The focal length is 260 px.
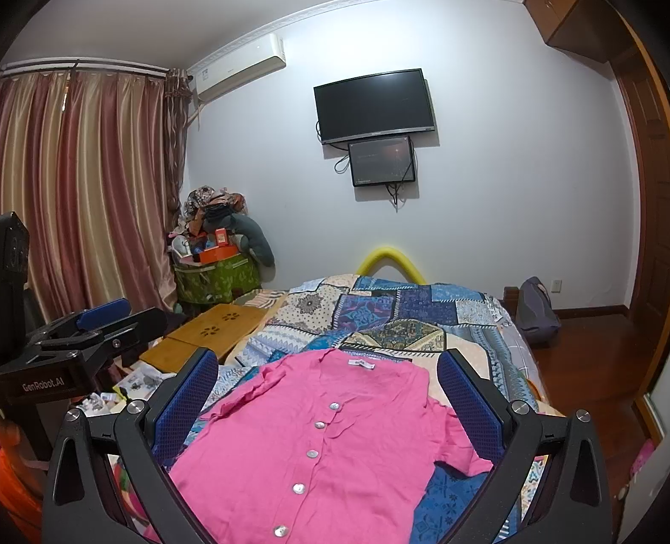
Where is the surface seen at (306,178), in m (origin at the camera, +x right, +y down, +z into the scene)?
(-0.192, -0.654, 1.749)

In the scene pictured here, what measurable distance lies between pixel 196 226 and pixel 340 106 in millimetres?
1387

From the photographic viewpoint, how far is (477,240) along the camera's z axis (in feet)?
4.925

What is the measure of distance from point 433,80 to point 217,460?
1.963 metres

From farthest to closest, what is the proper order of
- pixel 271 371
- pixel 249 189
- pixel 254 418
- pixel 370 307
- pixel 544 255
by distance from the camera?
pixel 249 189 → pixel 544 255 → pixel 370 307 → pixel 271 371 → pixel 254 418

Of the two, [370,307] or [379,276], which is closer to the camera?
[370,307]

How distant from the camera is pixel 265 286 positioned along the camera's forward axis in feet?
6.961

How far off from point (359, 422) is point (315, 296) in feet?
2.143

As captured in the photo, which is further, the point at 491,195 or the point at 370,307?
the point at 491,195

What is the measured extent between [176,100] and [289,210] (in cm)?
158.9

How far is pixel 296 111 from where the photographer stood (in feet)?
5.310

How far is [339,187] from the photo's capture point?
169.8 cm

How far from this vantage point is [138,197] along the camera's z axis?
153.1cm

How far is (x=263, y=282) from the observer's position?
211.4 centimetres

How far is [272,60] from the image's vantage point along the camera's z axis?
4.731 feet

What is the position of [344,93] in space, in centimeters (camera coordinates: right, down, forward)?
(7.3, -115.5, 141.5)

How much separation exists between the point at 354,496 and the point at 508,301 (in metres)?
1.028

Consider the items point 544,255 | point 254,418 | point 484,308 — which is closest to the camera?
point 254,418

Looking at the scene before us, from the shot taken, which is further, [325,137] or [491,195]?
[325,137]

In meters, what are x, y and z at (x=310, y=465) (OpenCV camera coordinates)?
(-0.028, 0.236, 0.256)

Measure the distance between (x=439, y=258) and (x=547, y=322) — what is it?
821 mm

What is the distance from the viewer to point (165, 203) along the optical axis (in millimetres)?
1805

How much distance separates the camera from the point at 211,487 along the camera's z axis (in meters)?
0.211
